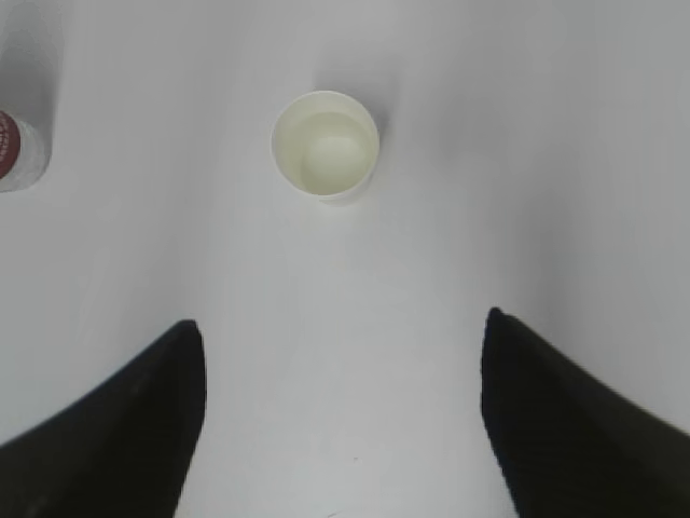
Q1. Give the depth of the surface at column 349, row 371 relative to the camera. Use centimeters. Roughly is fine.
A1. 42 centimeters

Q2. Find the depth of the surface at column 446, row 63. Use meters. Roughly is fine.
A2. 0.45 meters

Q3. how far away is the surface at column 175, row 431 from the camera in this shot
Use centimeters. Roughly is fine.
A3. 10 centimeters

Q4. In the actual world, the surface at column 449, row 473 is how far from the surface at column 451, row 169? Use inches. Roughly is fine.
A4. 9 inches

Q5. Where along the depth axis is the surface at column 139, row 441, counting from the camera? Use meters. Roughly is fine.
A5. 0.08 meters

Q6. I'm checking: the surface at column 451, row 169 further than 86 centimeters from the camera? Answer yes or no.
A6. no

